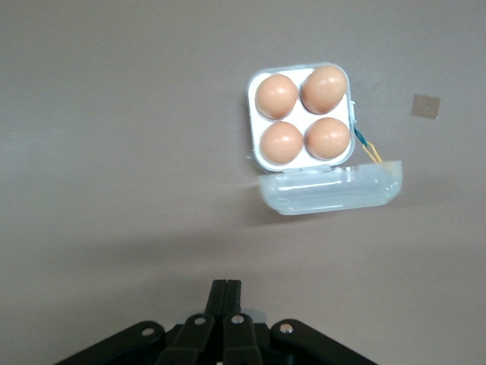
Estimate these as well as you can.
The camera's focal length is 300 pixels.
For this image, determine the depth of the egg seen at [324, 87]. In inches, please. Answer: 10.6
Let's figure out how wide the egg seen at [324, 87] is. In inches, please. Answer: 1.8
